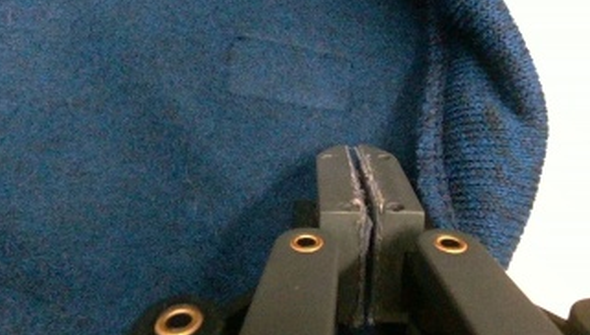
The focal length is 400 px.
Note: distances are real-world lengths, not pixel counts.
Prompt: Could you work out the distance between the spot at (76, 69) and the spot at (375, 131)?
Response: about 7.9 centimetres

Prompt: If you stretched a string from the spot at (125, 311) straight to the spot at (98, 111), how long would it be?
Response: about 4.9 centimetres

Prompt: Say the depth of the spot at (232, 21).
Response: about 11.0 centimetres

